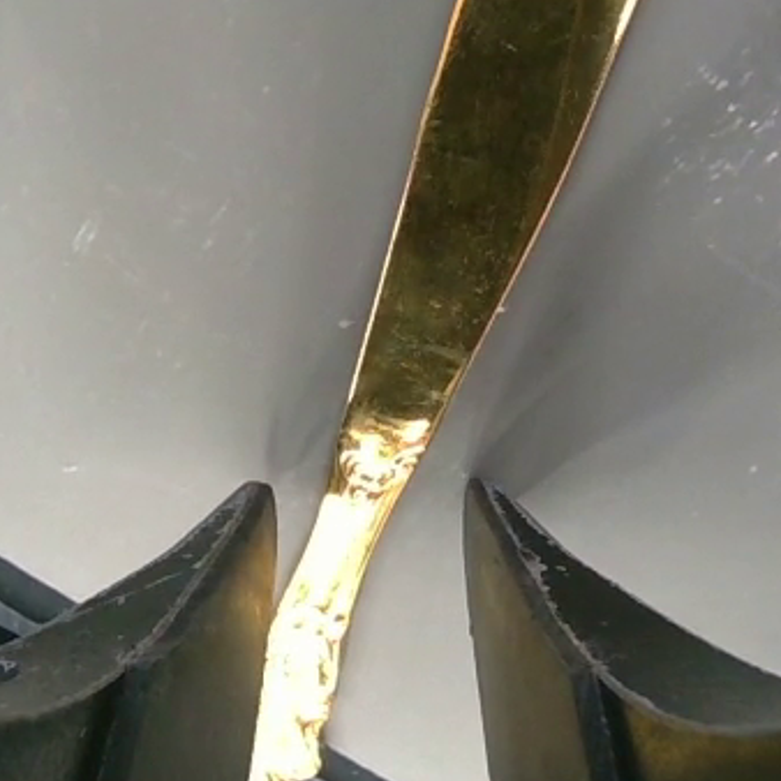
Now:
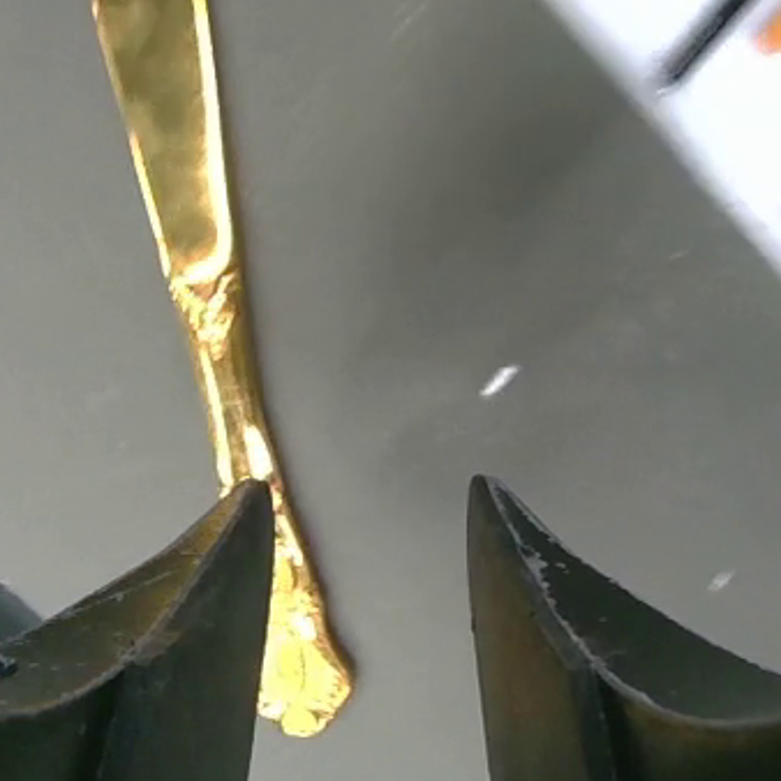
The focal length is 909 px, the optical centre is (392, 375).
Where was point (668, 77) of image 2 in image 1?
out of view
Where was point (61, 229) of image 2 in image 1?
hidden
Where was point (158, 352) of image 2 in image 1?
hidden
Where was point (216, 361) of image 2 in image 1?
hidden
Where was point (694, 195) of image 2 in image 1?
out of view
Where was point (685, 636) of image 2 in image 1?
on the gripper
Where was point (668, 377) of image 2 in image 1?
out of view
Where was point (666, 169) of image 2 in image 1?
out of view
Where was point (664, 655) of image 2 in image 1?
on the gripper
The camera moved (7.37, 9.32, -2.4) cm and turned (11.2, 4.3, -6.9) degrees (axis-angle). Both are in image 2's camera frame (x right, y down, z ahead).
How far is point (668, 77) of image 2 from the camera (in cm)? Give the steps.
In image 1: out of view, so can't triangulate
Depth by eye: about 14.5 cm
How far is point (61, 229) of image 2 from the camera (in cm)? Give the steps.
In image 1: hidden, so can't triangulate
Depth by eye: about 17.2 cm
